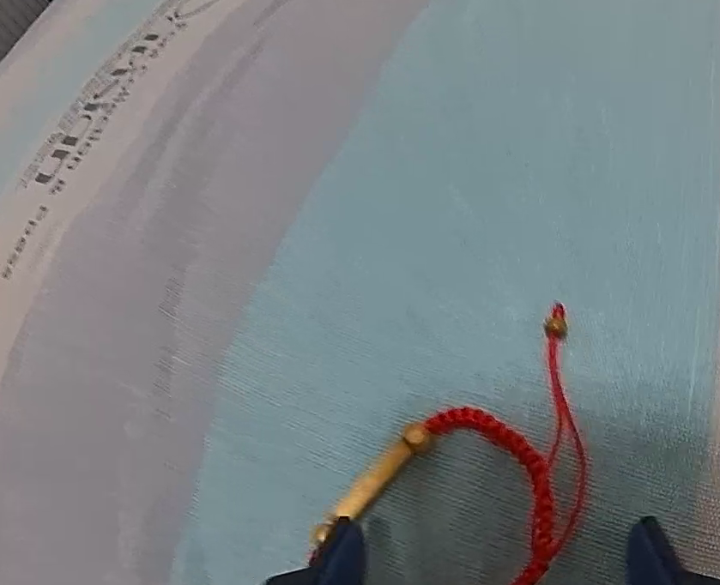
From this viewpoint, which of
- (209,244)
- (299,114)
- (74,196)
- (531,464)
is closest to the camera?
(531,464)

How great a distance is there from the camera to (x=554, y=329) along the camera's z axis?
0.137 m

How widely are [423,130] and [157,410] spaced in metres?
0.139

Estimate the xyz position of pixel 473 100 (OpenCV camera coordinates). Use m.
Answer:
(0.040, -0.076, 0.196)

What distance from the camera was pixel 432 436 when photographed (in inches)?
5.25

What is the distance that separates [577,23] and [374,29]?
0.097 metres

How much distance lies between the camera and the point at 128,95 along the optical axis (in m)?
0.311

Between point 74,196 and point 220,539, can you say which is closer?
point 220,539

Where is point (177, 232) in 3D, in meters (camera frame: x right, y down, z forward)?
(-0.079, -0.028, 0.216)

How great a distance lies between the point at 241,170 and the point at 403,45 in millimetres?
92

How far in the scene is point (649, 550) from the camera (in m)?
0.083

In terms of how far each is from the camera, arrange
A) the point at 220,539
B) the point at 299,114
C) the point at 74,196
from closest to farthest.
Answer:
the point at 220,539 < the point at 299,114 < the point at 74,196

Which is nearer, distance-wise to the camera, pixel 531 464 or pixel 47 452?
pixel 531 464

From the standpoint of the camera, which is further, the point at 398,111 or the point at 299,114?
the point at 299,114

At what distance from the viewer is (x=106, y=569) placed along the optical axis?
0.509ft

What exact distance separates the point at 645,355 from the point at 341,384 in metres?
0.087

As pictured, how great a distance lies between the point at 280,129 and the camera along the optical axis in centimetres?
22.5

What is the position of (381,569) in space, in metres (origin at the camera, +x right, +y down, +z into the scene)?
(0.003, 0.071, 0.124)

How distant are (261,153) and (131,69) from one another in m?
0.199

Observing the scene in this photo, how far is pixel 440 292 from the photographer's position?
0.157m

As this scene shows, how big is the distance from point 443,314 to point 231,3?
11.81 inches

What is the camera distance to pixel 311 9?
0.913ft

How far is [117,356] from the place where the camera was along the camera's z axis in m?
0.196
